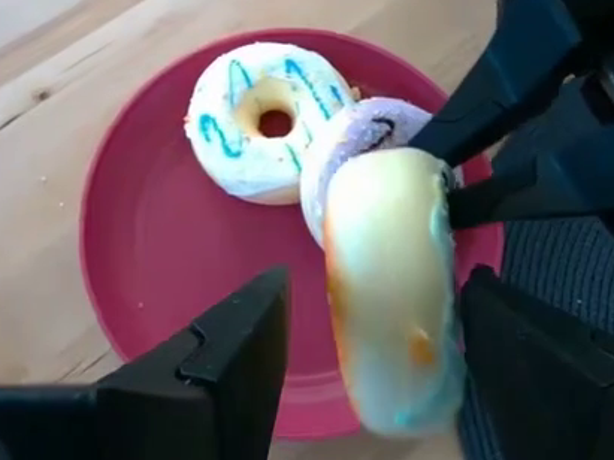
Is the pixel column number of the red plate at pixel (157,247) lower than that of the image's centre column? Yes
If this photo were printed and then turned round through a half circle, which side would the red plate at pixel (157,247) be on, right or left? Right
